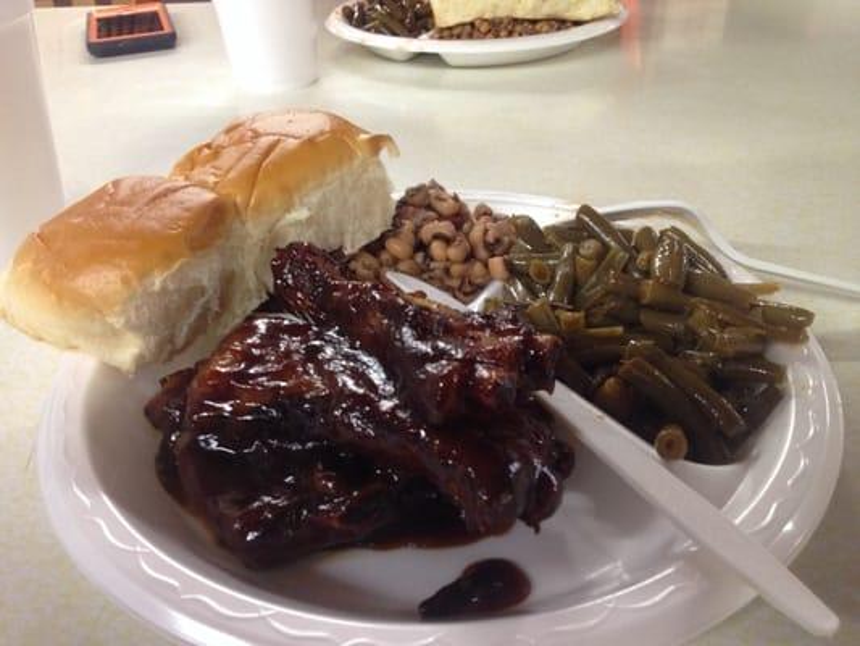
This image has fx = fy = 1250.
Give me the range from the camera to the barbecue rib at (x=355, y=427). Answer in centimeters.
32.1
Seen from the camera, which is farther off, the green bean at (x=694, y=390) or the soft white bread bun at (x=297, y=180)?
soft white bread bun
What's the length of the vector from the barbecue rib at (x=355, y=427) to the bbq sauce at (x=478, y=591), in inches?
2.1
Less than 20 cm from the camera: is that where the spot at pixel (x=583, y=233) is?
no
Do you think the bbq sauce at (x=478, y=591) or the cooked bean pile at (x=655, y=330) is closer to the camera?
bbq sauce
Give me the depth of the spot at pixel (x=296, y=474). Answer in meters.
0.337
